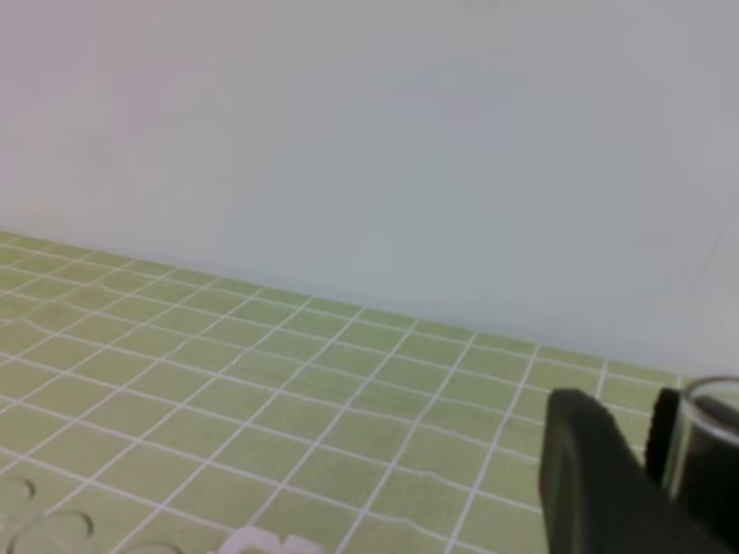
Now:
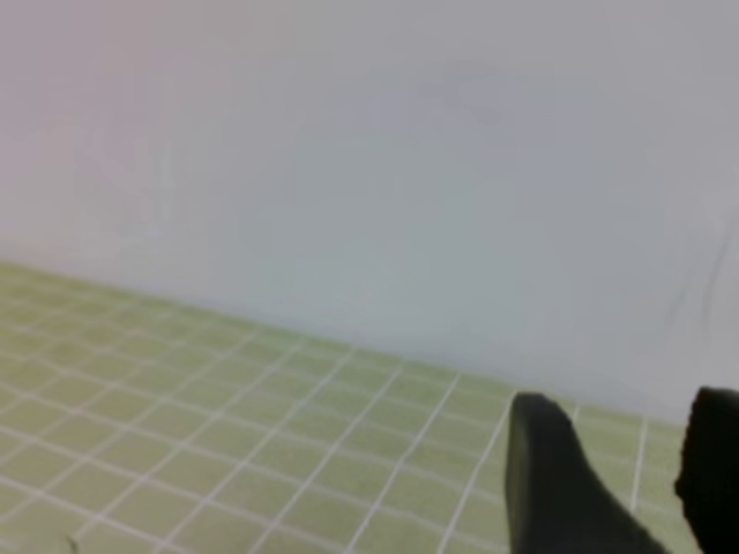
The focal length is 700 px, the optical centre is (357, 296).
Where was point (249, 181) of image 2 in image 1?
[249, 130]
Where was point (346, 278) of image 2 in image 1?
[354, 232]
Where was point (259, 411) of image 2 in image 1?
[263, 371]
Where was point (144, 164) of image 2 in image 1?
[136, 116]
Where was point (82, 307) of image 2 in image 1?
[74, 271]
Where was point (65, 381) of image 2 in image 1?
[55, 343]
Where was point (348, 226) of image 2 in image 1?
[355, 175]
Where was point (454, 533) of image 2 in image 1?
[479, 493]
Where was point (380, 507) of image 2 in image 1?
[397, 466]
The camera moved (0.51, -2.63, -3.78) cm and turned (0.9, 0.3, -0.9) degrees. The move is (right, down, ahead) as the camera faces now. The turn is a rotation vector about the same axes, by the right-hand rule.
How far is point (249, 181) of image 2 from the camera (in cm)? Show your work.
Same point in image 1: (249, 130)
Lens distortion: small
Without the rotation = (249, 130) rotated by (-0.9, -0.3, 0.9) degrees = (248, 140)
Shift in y = 140 - 181 = -41 px
Pixels from centre = 140 - 296 = -156 px
Depth = (focal length * move down - pixels from centre * move ahead) / shift = (700 * (-2.63) - (-156) * (-3.78)) / (-41) = (-1841 - 589.68) / (-41) = -2430.68 / (-41) = 59.3 cm
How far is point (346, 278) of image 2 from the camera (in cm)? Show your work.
Same point in image 1: (354, 232)
Lens distortion: small
Without the rotation = (354, 232) rotated by (-0.9, -0.3, 0.9) degrees = (351, 243)
Shift in y = 243 - 278 = -35 px
Pixels from centre = 243 - 296 = -53 px
Depth = (focal length * move down - pixels from centre * move ahead) / shift = (700 * (-2.63) - (-53) * (-3.78)) / (-35) = (-1841 - 200.34) / (-35) = -2041.34 / (-35) = 58.3 cm
